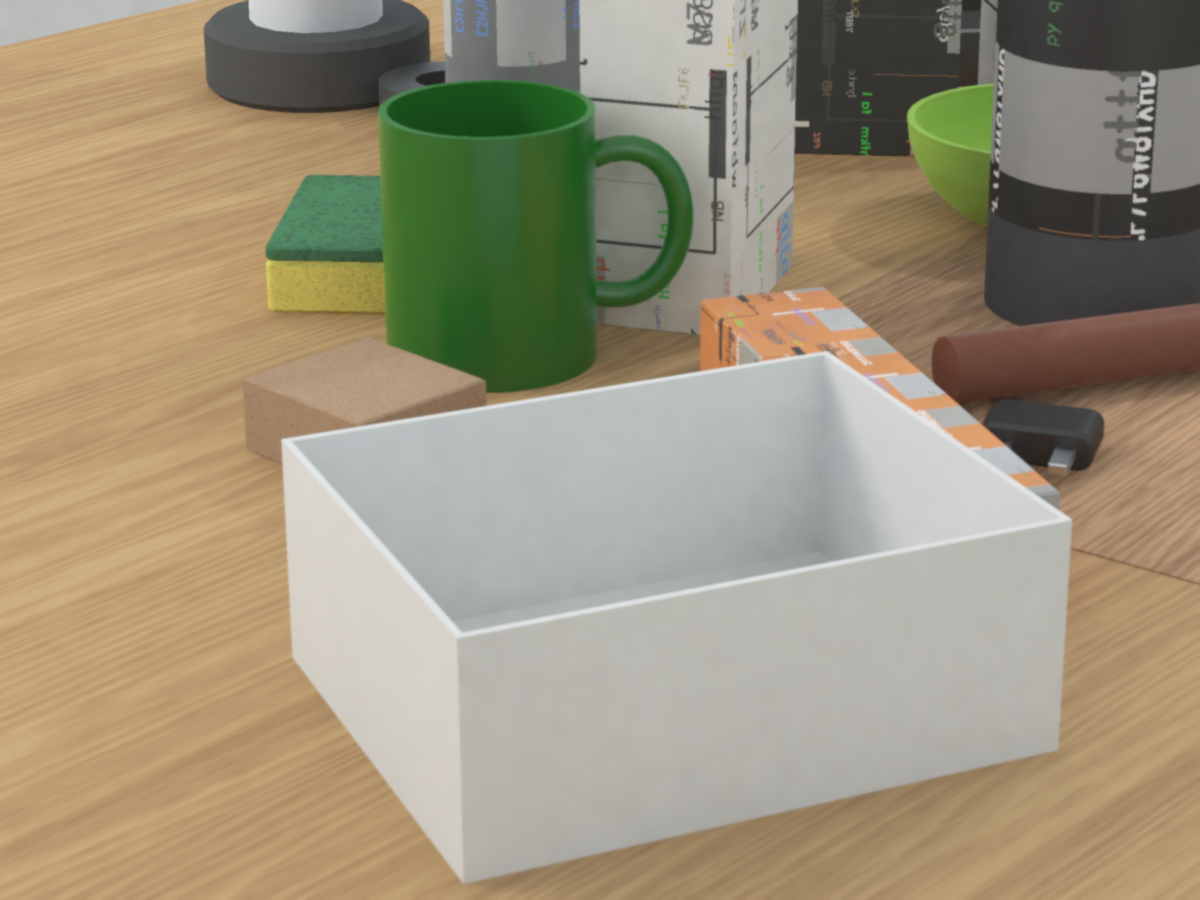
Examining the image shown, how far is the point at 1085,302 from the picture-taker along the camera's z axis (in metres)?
1.109

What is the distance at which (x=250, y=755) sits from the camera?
811 millimetres

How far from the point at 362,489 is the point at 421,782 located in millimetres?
119

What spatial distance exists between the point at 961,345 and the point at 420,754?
34.8cm

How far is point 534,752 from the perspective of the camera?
74.1 cm

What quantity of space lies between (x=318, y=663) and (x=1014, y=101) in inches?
15.85

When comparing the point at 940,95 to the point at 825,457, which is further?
the point at 940,95

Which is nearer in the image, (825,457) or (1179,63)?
(825,457)

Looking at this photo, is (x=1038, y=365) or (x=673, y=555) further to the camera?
(x=1038, y=365)

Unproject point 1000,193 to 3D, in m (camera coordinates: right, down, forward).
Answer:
(0.155, -0.099, 1.123)

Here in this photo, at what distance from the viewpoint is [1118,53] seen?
1071mm

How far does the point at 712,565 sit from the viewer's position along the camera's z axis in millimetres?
914

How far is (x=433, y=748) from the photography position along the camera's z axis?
0.752 meters

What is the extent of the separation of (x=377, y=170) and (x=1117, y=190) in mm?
380

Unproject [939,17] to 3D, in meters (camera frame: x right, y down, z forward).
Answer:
(0.154, -0.196, 1.316)

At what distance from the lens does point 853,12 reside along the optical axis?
1319mm

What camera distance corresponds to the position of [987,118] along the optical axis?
1.286 m
